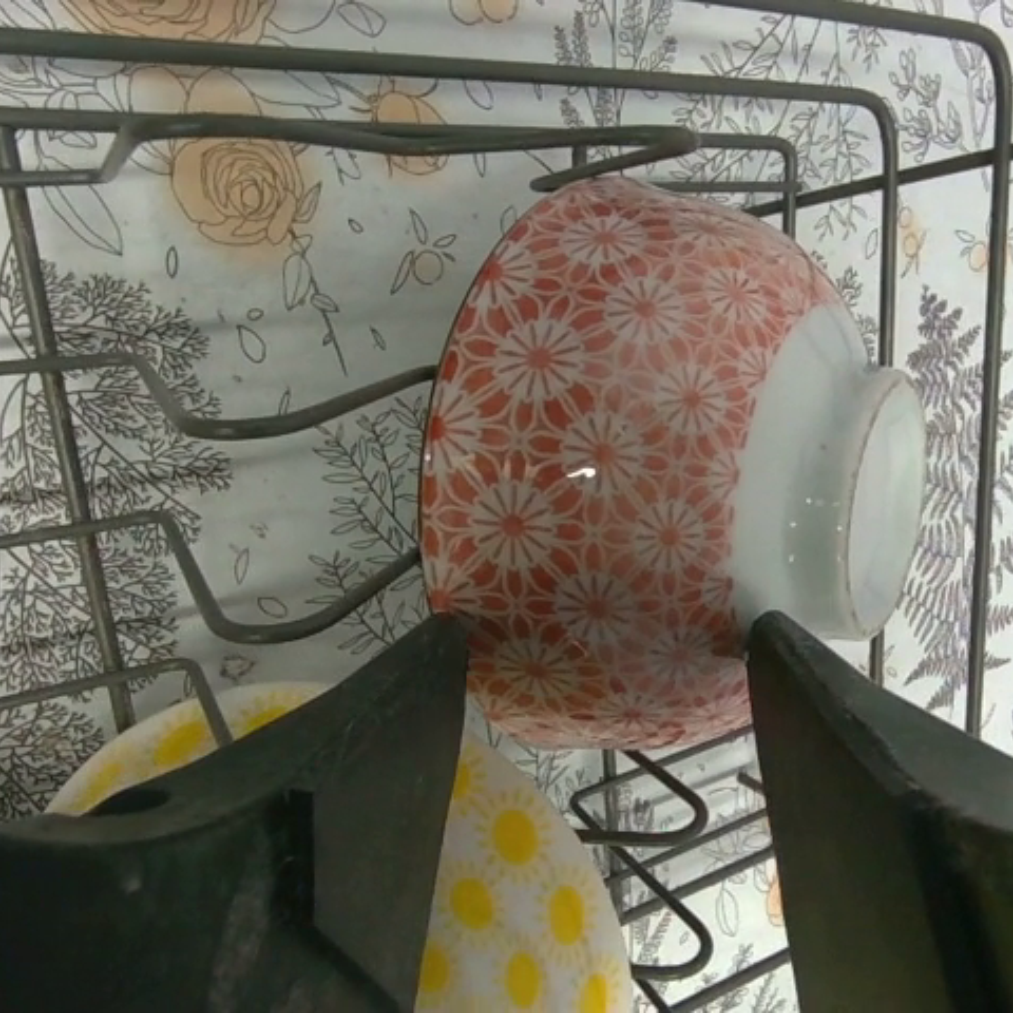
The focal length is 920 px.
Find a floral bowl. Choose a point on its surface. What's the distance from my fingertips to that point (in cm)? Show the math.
Where the fingertips would meet: pixel (605, 629), depth: about 14.9 cm
Floral bowl: pixel (615, 423), depth: about 13.6 cm
Forward = object depth - fingertip depth = 13.6 - 14.9 = -1.3 cm
Right of the fingertips: about 0.2 cm
Down from the fingertips: about -3.2 cm
Distance = sqrt(forward^2 + right^2 + down^2) = sqrt((-1.3)^2 + 0.2^2 + (-3.2)^2) = 3.5 cm
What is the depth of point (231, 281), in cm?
19.3
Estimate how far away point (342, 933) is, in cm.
8.2
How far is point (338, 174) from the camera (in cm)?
20.0
